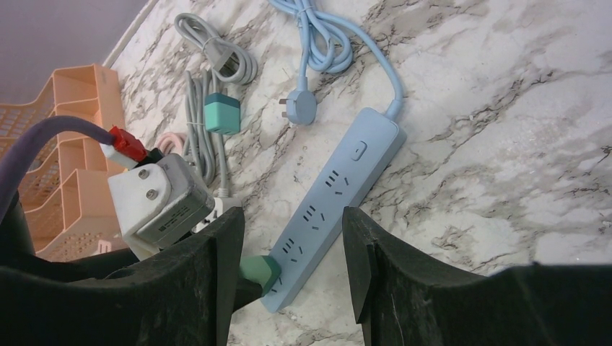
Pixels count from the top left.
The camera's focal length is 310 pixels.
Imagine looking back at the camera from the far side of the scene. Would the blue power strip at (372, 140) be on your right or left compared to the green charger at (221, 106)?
Left

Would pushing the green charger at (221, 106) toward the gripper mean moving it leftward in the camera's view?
No

